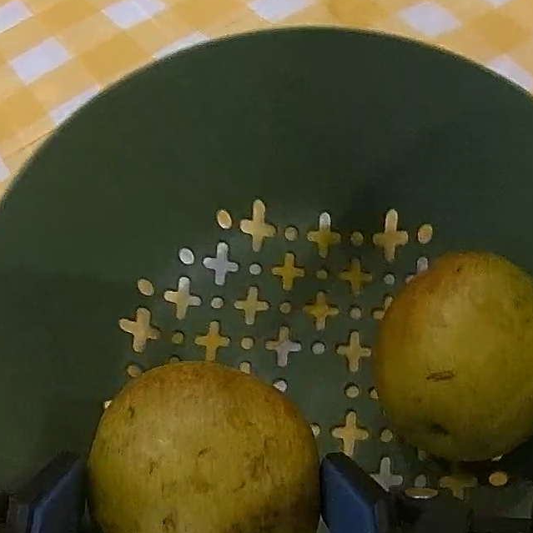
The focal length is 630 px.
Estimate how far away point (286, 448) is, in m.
0.136
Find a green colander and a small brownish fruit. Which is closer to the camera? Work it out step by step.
Green colander: at (239, 203), depth ~ 24.4 cm
Small brownish fruit: at (203, 460), depth ~ 12.9 cm
Compare the depths: 12.9 < 24.4
Closer to the camera: small brownish fruit
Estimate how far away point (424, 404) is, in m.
0.174
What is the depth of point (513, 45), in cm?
28.7
